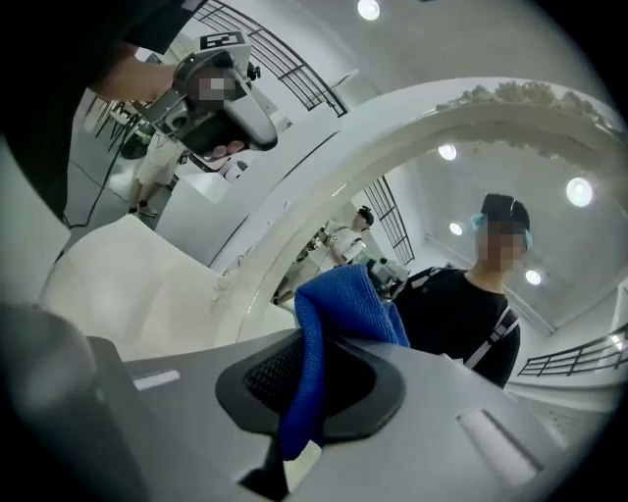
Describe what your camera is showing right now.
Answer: A fisheye view shows a blue cloth held at your gripper in front of a white-framed mirror, which reflects a person in a black shirt with straps and headgear, while another gripper device is held up at the upper left of a bright white room.
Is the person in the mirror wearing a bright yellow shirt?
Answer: No, the person reflected in the mirror is wearing a black shirt.
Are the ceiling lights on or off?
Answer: The ceiling lights are on.
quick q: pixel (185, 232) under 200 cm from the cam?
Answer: Yes
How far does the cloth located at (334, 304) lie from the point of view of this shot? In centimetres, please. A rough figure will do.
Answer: 10
